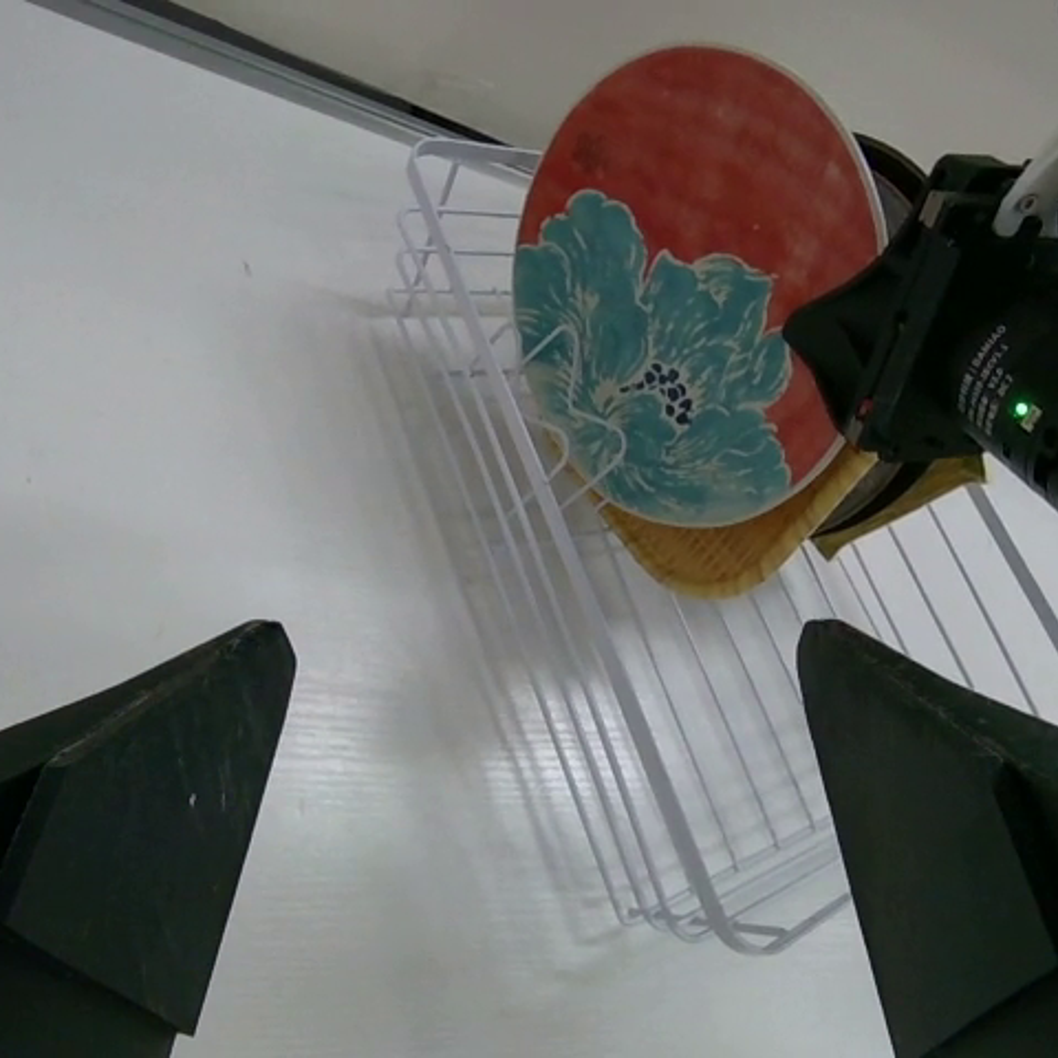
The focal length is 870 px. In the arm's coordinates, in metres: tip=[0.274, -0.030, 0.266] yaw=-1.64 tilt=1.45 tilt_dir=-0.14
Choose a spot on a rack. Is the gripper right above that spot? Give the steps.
Rack: at (664, 695)
Going straight down, the gripper lands at: (270, 878)
Gap right in the image ~ 0.196 m
Gap up in the image ~ 0.111 m
Image right, in the arm's axes = (cos(yaw), sin(yaw)) = (cos(-1.64), sin(-1.64)) = (-0.069, -0.998)
Image up, in the arm's axes = (-sin(yaw), cos(yaw)) = (0.998, -0.069)
Move = gap right * image right + gap up * image up = 0.196 * (-0.069, -0.998) + 0.111 * (0.998, -0.069) = (0.097, -0.203) m
Goal = tip + move = (0.274, -0.030) + (0.097, -0.203) = (0.371, -0.233) m
Length of the move = sqrt(0.097**2 + (-0.203)**2) = 0.225 m
Lined up (within 0.02 m)? 0.225 >= 0.02, so no
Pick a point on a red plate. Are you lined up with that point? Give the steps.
Red plate: at (704, 199)
Going straight down, the gripper lands at: (270, 878)
Gap right in the image ~ 0.107 m
Gap up in the image ~ 0.259 m
Image right, in the arm's axes = (cos(yaw), sin(yaw)) = (cos(-1.64), sin(-1.64)) = (-0.069, -0.998)
Image up, in the arm's axes = (-sin(yaw), cos(yaw)) = (0.998, -0.069)
Move = gap right * image right + gap up * image up = 0.107 * (-0.069, -0.998) + 0.259 * (0.998, -0.069) = (0.251, -0.125) m
Goal = tip + move = (0.274, -0.030) + (0.251, -0.125) = (0.525, -0.155) m
Length of the move = sqrt(0.251**2 + (-0.125)**2) = 0.280 m
Lined up (within 0.02 m)? 0.280 >= 0.02, so no
